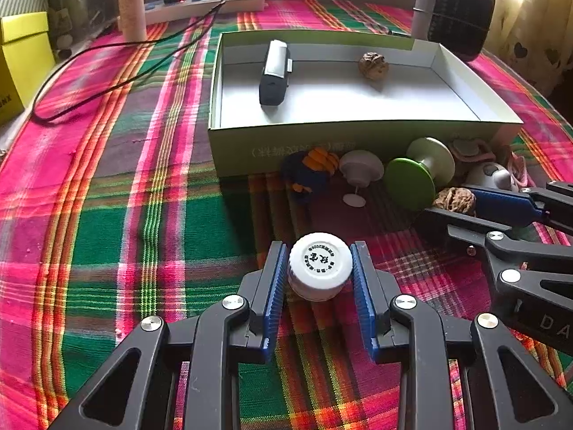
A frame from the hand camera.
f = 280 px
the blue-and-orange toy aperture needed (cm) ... 2.7
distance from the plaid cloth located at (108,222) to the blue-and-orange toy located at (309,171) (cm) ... 12.0
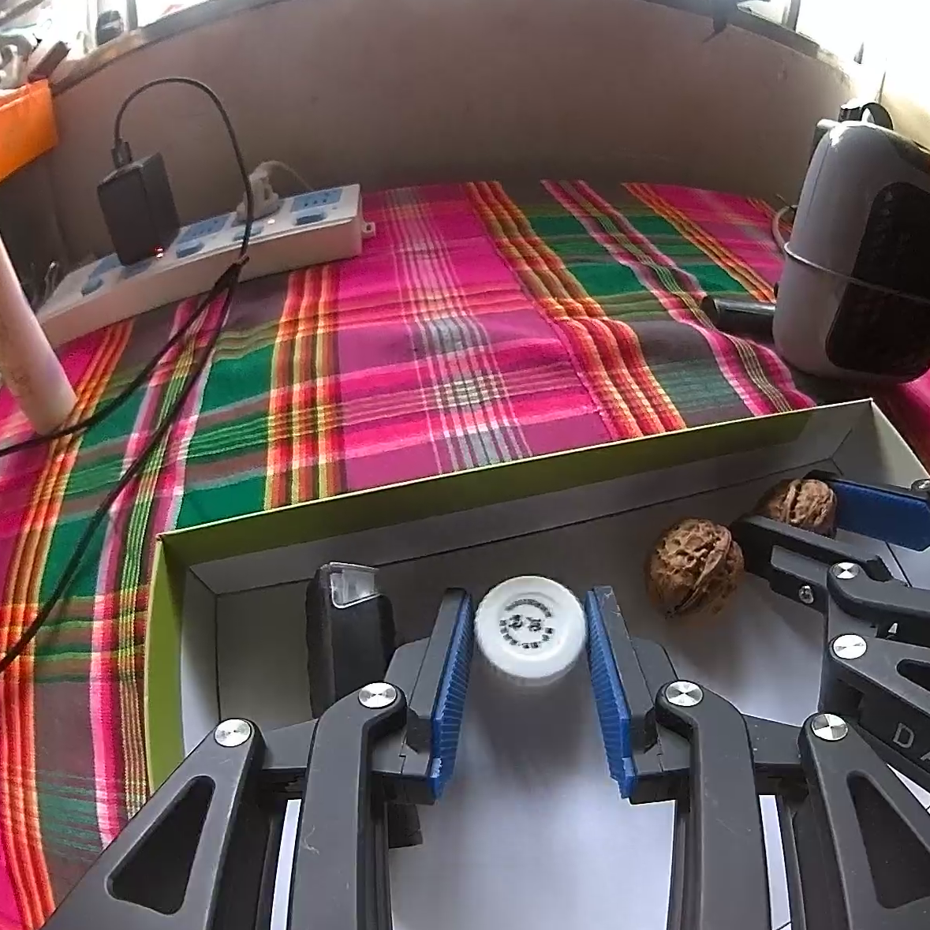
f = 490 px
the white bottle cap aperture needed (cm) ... 2.6
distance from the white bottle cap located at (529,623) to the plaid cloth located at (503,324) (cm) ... 14.7
